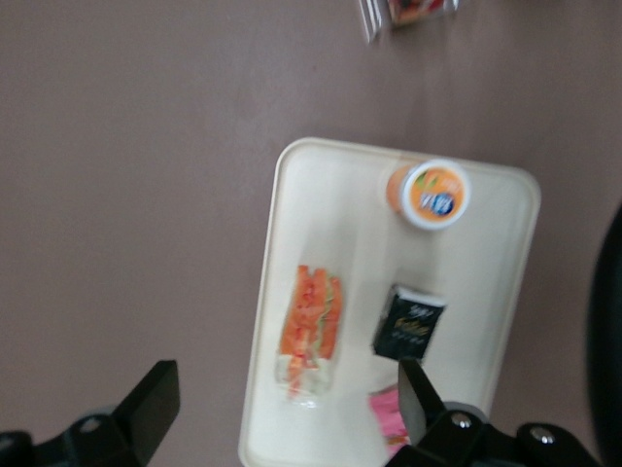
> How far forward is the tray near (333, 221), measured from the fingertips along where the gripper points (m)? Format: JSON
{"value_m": 0.235}
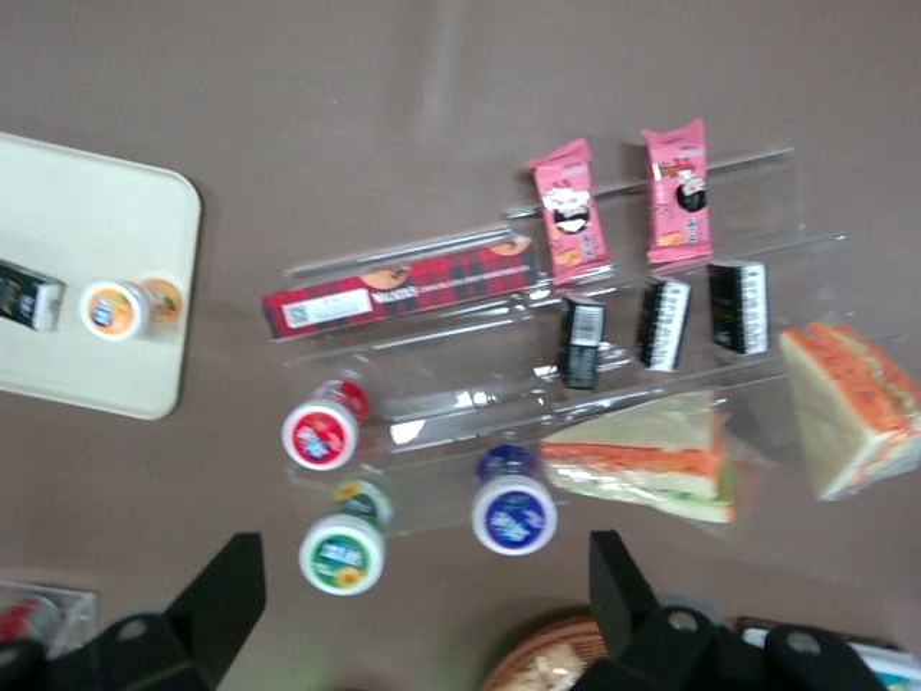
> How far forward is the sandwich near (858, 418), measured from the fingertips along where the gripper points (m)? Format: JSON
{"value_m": 0.207}
